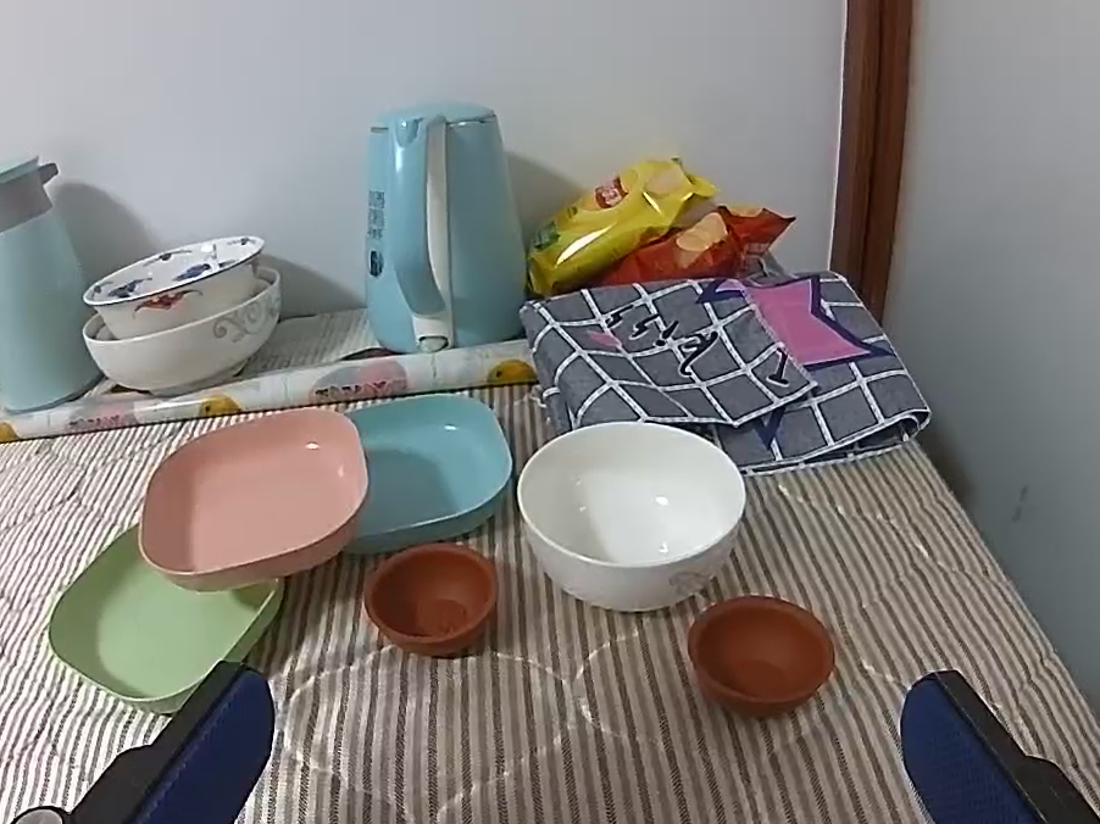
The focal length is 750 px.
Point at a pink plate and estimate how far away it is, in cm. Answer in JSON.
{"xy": [264, 499], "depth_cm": 43.6}
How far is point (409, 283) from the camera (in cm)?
53.8
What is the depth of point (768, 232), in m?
0.61
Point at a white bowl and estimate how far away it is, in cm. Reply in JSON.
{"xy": [629, 510], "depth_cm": 44.3}
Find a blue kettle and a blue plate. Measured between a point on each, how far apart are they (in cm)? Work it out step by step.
Blue kettle: pixel (446, 240), depth: about 57.0 cm
Blue plate: pixel (439, 455), depth: about 51.5 cm
Gap across the image: about 17.0 cm
Depth gap = 57.0 - 51.5 = 5.5 cm
Straight-line distance = sqrt(gap across the image^2 + depth gap^2) = sqrt(17.0^2 + 5.5^2) = 17.9 cm
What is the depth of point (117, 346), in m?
0.53
